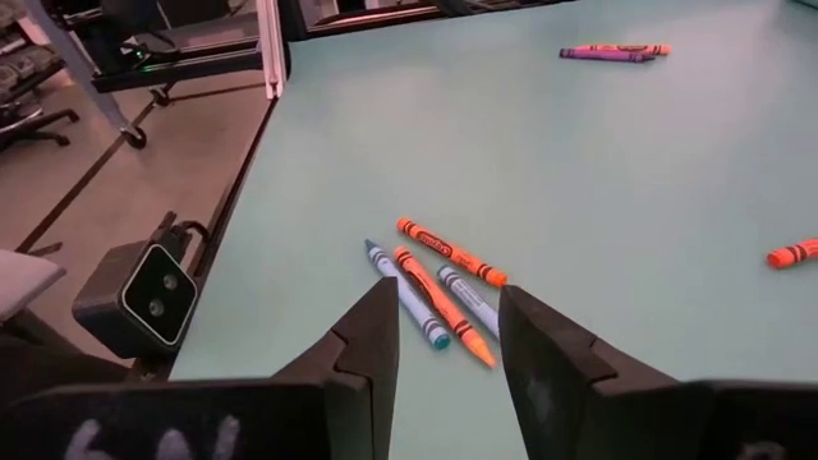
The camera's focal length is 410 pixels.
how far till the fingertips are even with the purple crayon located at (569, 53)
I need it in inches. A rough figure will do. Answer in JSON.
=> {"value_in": 14}
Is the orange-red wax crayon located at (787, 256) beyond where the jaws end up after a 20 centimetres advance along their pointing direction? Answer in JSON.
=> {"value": false}
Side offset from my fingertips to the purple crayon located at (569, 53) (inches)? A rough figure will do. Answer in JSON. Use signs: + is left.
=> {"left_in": -6}
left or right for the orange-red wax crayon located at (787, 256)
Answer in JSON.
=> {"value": "right"}
